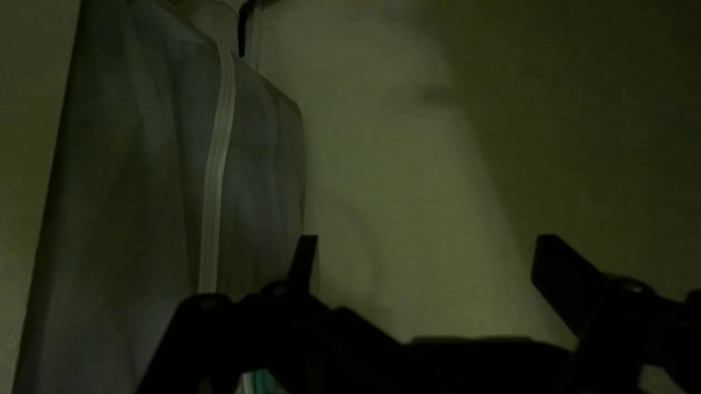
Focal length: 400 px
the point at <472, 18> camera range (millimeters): 881
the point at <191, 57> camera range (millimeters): 642
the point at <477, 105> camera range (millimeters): 791
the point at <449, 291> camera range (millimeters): 671
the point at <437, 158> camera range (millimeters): 778
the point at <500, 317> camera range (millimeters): 626
